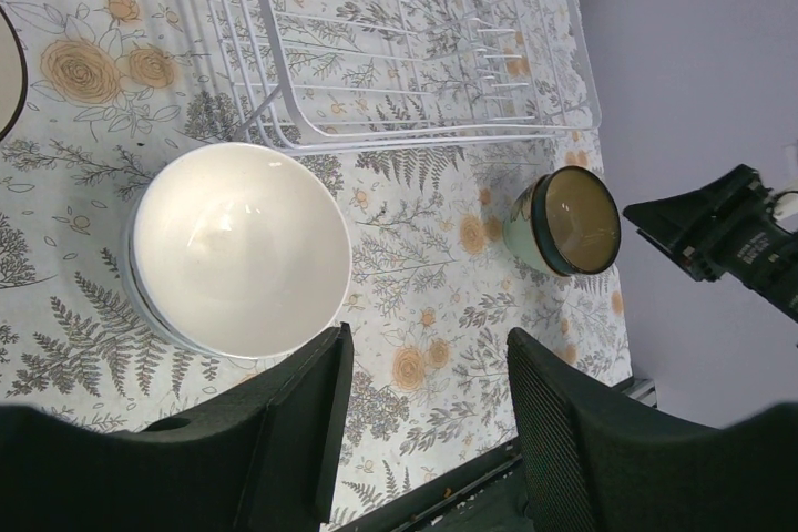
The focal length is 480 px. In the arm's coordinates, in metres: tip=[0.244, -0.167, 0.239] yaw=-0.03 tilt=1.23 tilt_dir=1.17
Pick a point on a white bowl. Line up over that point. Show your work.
White bowl: pixel (239, 237)
Spot straight below the gripper: (228, 345)
Error right in the image ≈ 0.019 m
Error up in the image ≈ 0.072 m
Image right, in the arm's axes = (cos(yaw), sin(yaw)) = (cos(-0.03), sin(-0.03)) = (1.000, -0.030)
Image up, in the arm's axes = (-sin(yaw), cos(yaw)) = (0.030, 1.000)
Move = error right × image right + error up × image up = 0.019 × (1.000, -0.030) + 0.072 × (0.030, 1.000) = (0.021, 0.071) m
Target = tip + move = (0.244, -0.167) + (0.021, 0.071) = (0.265, -0.096) m
Length of the move = √(0.021² + 0.071²) = 0.074 m
Already lined up (within 0.02 m)? 0.074 ≥ 0.02, so no
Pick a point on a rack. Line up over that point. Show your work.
Rack: pixel (387, 74)
Spot straight below the gripper: (228, 345)
Error right in the image ≈ 0.164 m
Error up in the image ≈ 0.273 m
Image right, in the arm's axes = (cos(yaw), sin(yaw)) = (cos(-0.03), sin(-0.03)) = (1.000, -0.030)
Image up, in the arm's axes = (-sin(yaw), cos(yaw)) = (0.030, 1.000)
Move = error right × image right + error up × image up = 0.164 × (1.000, -0.030) + 0.273 × (0.030, 1.000) = (0.172, 0.268) m
Target = tip + move = (0.244, -0.167) + (0.172, 0.268) = (0.416, 0.101) m
Length of the move = √(0.172² + 0.268²) = 0.318 m
Already lined up (within 0.02 m)? 0.318 ≥ 0.02, so no
